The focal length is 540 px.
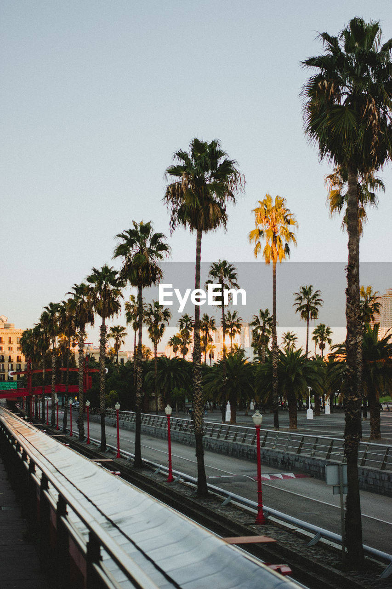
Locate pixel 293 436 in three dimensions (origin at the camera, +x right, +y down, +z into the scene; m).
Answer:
(6.45, 9.39, 35.81)

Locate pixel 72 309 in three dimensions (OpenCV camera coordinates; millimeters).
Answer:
(-11620, 1409, 51031)

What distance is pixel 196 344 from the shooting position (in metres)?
22.7

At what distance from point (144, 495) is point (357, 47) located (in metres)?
13.3

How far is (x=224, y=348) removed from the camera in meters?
56.9

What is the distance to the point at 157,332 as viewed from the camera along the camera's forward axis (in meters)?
73.5

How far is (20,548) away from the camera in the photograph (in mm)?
9023

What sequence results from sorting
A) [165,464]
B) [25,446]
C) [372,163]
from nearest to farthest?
[25,446] < [372,163] < [165,464]

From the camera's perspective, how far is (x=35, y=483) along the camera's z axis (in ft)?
33.7

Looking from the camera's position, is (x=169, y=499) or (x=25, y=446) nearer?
(x=25, y=446)

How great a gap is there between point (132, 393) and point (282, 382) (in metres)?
36.7

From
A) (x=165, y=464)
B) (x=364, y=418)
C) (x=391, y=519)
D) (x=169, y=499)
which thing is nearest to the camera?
(x=391, y=519)

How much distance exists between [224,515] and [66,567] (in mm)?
12510

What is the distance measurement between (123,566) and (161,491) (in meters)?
20.9

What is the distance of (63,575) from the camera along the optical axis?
611 centimetres

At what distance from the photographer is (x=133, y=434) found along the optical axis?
52688 mm

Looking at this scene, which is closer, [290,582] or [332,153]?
[290,582]

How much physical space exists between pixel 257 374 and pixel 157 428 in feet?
39.9

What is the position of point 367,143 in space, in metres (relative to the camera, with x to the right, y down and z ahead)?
(4.61, -4.06, 14.55)

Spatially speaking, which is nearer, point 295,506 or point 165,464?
point 295,506

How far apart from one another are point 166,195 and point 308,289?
45802 millimetres

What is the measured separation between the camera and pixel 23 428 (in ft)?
77.4

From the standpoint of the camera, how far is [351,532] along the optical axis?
40.4ft
